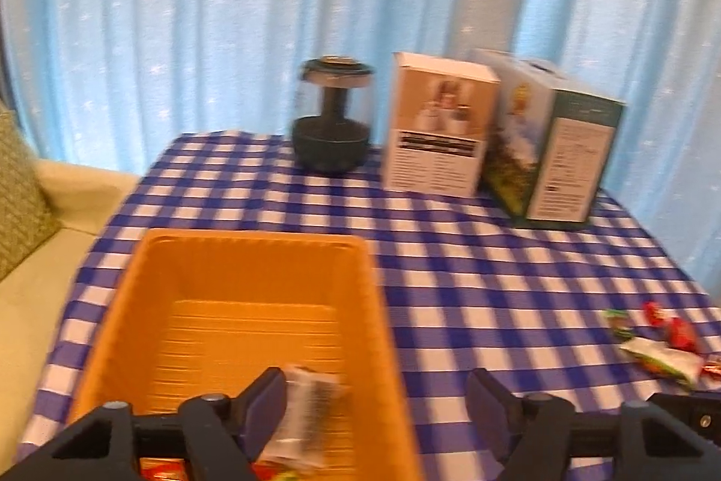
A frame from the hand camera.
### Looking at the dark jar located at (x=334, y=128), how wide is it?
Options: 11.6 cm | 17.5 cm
11.6 cm

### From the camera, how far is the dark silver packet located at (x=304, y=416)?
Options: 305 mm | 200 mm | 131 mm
305 mm

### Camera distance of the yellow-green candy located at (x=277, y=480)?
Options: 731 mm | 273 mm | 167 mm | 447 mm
273 mm

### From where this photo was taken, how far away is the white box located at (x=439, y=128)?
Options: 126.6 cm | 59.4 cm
59.4 cm

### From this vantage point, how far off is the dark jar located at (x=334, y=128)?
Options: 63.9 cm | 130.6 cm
63.9 cm

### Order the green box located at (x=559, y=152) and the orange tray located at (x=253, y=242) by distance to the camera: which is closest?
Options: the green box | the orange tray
the orange tray

